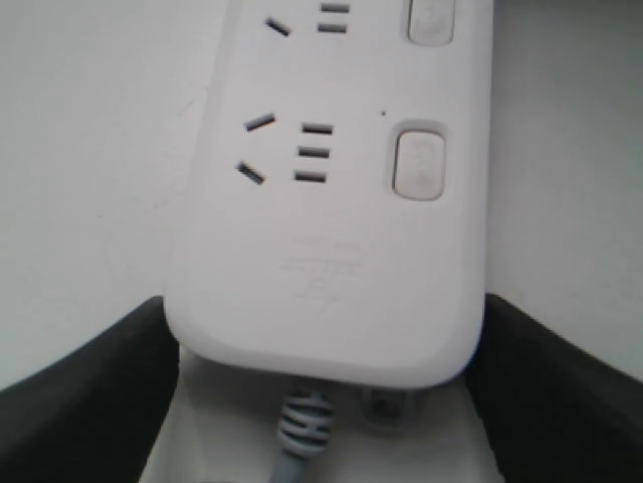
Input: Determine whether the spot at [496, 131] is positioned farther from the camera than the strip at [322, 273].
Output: Yes
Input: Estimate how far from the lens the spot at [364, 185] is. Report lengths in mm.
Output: 102 millimetres, roughly.
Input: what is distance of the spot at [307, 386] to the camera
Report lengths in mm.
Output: I'd estimate 103 millimetres.
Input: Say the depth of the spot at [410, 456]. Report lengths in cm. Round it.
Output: I'd estimate 12 centimetres.
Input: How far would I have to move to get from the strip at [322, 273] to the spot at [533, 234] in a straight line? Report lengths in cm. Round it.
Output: I get 7 centimetres.
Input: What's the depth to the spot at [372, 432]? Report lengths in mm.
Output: 120 millimetres or so.
